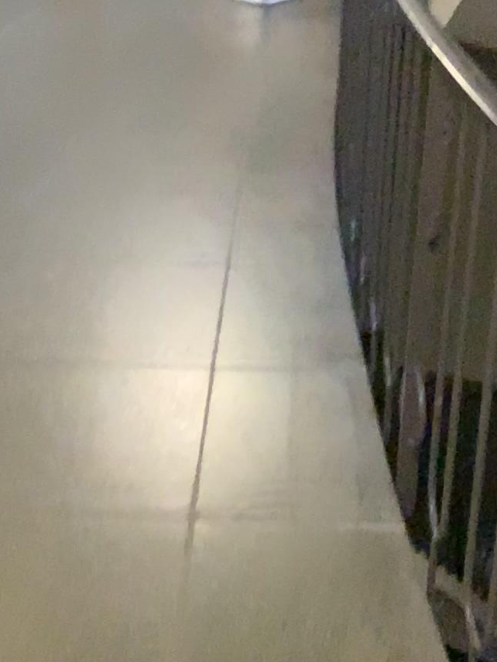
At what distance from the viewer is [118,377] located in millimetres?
3026

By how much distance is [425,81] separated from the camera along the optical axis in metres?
2.45

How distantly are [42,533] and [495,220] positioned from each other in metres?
1.11

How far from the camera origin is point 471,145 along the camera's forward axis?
6.42 feet

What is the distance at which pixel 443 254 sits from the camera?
2.21 meters

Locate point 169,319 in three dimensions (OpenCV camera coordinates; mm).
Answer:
(-212, -32, 3329)

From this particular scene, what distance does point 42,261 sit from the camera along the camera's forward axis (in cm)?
370

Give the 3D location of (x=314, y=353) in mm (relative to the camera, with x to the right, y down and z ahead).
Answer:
(166, 58, 3154)

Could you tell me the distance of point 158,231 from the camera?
3903 mm

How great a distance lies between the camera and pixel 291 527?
2.47 m

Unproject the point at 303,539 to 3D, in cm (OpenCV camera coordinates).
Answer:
(11, 41, 243)

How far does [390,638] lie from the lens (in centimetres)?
217

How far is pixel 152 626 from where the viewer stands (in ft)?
7.14
